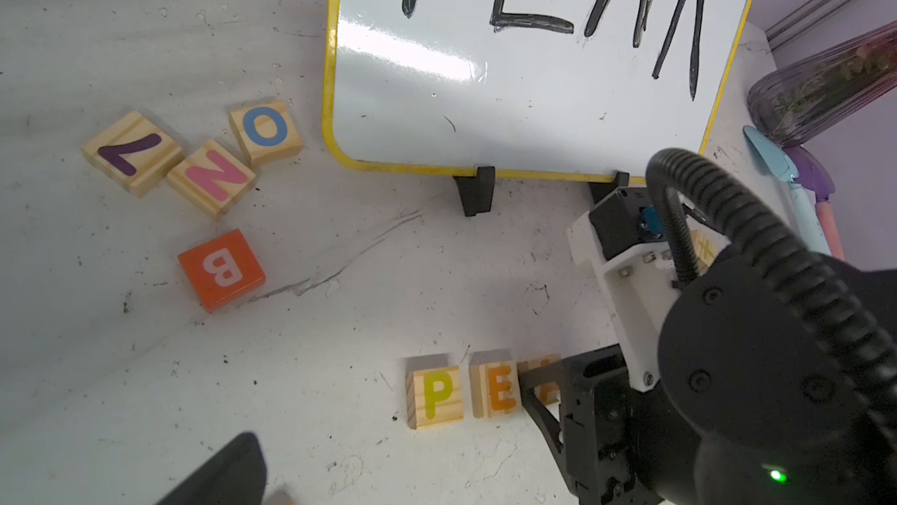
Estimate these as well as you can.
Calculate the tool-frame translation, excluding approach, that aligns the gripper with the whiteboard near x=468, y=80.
Left 0.012 m; up 0.034 m
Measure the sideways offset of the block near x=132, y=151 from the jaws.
Left 0.177 m
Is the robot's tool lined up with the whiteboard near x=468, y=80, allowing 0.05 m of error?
Yes
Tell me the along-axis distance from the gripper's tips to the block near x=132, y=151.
0.144 m
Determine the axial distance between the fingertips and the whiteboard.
0.227 m
